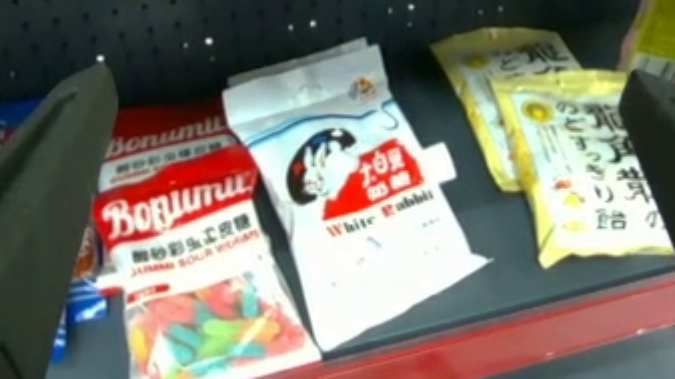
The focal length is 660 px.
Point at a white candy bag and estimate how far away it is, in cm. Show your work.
Pixel: (353, 177)
Edges: (308, 65), (406, 309)
Size in pixels = sqrt((406 - 308)^2 + (309 - 65)^2) = 263 px
Physical size ≈ 21.0 cm
Depth = focal length * physical size / size in pixels = 660 * 21.0 / 263 = 52.7 cm
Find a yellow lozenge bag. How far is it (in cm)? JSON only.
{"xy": [597, 219], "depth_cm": 50.1}
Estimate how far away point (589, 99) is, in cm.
58.7
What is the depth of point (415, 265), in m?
0.477
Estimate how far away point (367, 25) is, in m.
0.626
